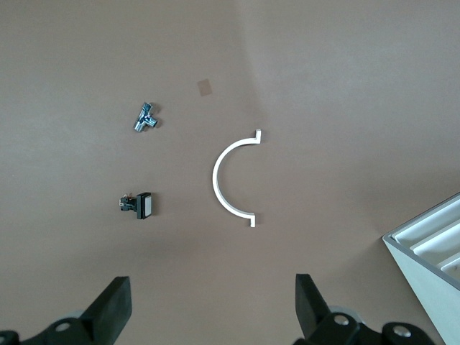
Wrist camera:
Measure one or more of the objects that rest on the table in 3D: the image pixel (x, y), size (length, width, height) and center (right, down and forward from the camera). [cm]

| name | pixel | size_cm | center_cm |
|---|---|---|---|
| white curved plastic handle | [256, 140] | [19.3, 9.1, 2.1] | [1.1, 0.9, 56.7] |

